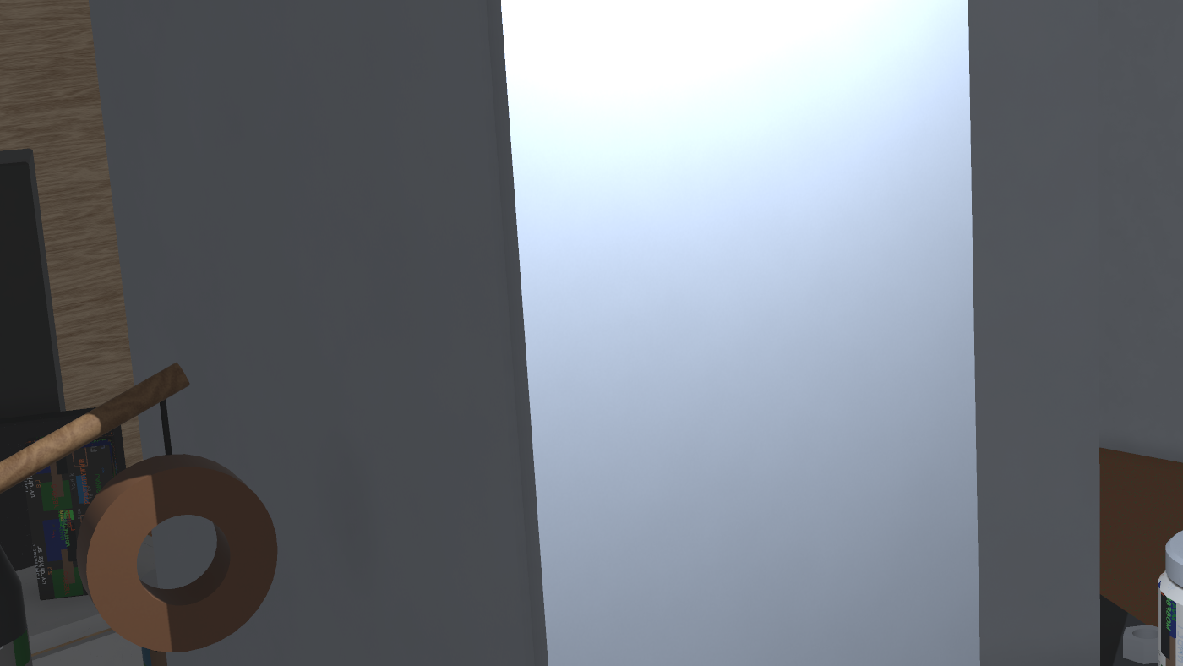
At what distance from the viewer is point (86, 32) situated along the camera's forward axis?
3.813 metres

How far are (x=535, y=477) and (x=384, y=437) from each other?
0.308 ft

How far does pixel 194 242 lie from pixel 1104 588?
2777 millimetres

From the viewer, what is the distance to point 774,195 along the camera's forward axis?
0.611 metres

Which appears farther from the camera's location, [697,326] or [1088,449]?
[1088,449]

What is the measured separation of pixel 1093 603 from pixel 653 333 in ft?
1.900

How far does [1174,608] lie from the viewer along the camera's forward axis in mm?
906

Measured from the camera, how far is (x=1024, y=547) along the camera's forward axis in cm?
106.7

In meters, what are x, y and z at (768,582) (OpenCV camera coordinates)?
(0.059, 0.083, 0.635)

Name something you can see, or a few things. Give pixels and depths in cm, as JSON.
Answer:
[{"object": "nut", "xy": [1141, 644], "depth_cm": 112.3}]

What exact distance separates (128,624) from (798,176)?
0.270 m

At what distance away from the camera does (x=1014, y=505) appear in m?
1.060

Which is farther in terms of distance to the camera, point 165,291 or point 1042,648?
point 1042,648

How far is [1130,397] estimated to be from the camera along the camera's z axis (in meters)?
4.025

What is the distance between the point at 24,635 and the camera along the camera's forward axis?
968 mm

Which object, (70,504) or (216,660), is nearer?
(216,660)

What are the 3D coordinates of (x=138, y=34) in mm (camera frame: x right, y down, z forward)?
(-187, -123, 788)

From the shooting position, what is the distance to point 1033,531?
106.6cm
